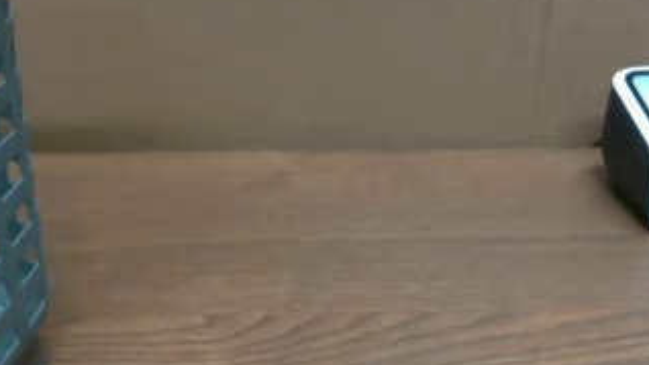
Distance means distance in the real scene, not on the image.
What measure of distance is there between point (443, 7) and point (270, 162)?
19.9 cm

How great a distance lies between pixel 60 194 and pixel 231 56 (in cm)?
18.4

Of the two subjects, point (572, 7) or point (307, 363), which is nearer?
point (307, 363)

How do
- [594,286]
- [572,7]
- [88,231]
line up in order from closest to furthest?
[594,286] < [88,231] < [572,7]

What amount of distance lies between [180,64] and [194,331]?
285mm

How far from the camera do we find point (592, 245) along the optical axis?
17.95 inches

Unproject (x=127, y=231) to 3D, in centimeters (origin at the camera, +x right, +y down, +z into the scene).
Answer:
(-14.5, 3.7, 49.9)

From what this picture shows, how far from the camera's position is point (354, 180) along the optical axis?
56.0 cm

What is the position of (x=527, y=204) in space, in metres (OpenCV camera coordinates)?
(0.160, 0.018, 0.513)

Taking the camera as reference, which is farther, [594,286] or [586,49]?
[586,49]

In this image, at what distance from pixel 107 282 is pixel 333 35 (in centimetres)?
28.1

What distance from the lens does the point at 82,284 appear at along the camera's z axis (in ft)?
1.438

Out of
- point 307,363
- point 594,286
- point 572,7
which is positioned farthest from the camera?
point 572,7

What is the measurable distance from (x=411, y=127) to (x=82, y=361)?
14.03 inches

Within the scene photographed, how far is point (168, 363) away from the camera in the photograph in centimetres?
36.6

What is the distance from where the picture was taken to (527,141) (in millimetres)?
611

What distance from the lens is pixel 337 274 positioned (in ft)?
1.437

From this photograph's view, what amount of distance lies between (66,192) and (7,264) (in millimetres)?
268

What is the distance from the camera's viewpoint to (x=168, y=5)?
57.7 centimetres

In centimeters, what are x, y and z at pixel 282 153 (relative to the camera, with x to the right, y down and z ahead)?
(-3.7, -2.5, 61.7)

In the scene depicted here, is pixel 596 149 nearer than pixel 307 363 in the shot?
No

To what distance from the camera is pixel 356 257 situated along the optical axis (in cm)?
45.5

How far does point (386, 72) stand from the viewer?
591mm
